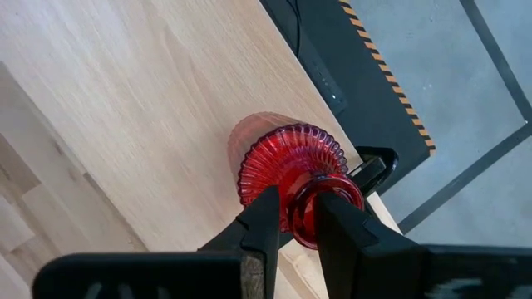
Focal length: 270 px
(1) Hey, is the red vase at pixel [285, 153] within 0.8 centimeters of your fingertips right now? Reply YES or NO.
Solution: NO
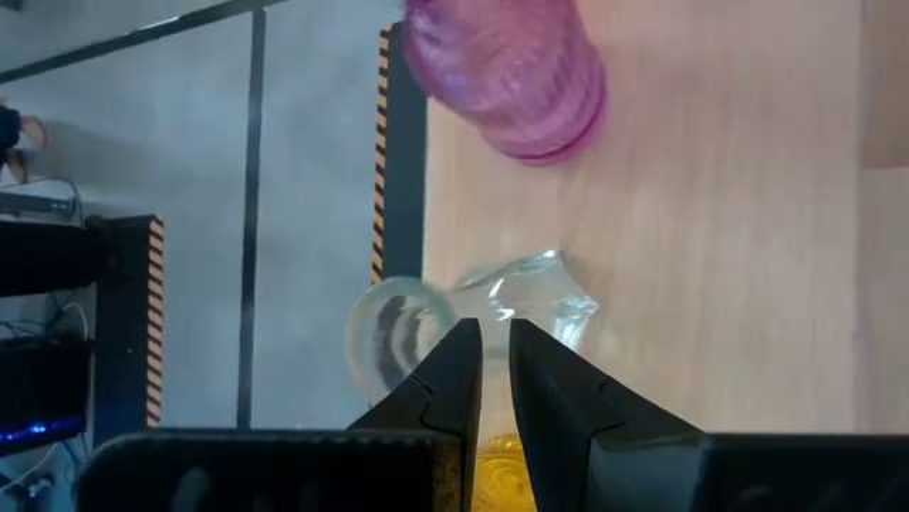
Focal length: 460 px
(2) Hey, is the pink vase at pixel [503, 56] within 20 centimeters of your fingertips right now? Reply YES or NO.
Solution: YES
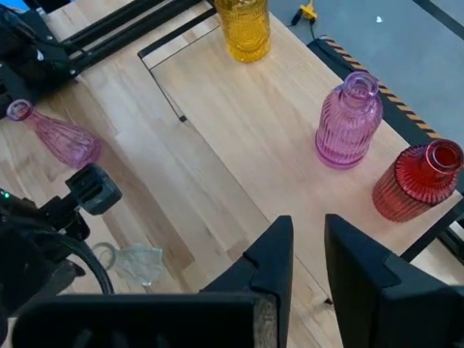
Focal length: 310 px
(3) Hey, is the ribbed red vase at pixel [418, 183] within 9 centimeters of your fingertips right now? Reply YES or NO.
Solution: NO
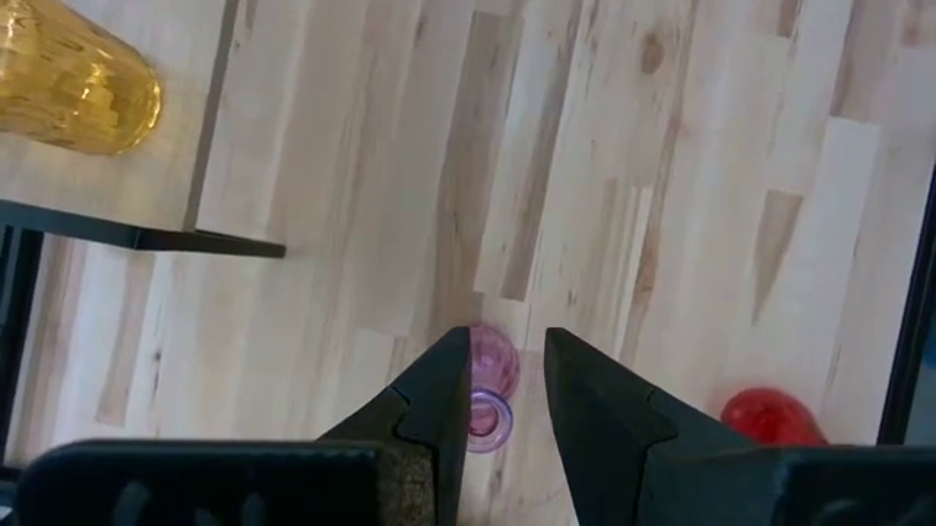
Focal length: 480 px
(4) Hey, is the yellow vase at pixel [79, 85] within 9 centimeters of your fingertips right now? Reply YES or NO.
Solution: NO
